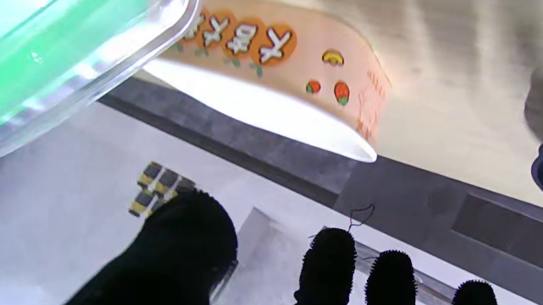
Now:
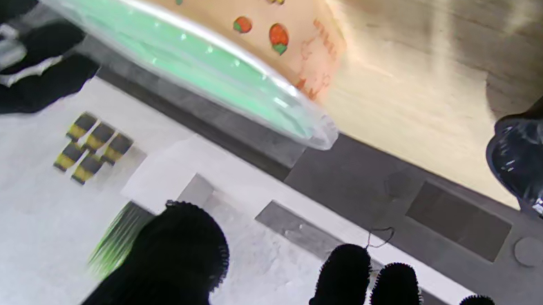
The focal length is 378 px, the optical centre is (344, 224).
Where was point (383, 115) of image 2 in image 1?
[426, 139]
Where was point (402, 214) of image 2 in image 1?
[448, 229]
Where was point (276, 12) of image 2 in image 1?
[338, 71]
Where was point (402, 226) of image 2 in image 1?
[448, 240]
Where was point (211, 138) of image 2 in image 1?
[261, 172]
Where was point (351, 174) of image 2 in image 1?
[394, 194]
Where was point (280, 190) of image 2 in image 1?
[328, 214]
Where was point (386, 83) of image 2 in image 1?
[429, 113]
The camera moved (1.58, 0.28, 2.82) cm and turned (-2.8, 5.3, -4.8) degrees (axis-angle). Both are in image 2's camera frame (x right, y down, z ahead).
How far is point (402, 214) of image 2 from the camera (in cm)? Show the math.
In image 1: (448, 229)
Lens distortion: small
Without the rotation = (448, 229) rotated by (2.8, -5.3, 4.8) degrees = (411, 218)
Disparity in x = 411 - 402 = 9 px, too small to triangulate
Depth ≈ 49.5 cm
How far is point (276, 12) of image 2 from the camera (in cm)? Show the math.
In image 1: (338, 71)
Lens distortion: small
Without the rotation = (338, 71) rotated by (2.8, -5.3, 4.8) degrees = (316, 47)
Disparity in x = 316 - 276 = 40 px
Pixels from centre = 316 - 344 = -28 px
Depth = (focal length × move right - pixels from centre × move ahead) / disparity = (378 × 1.58 - (-28) × 2.82) / 40 = (597.24 - (-78.96)) / 40 = 676.2 / 40 = 16.9 cm
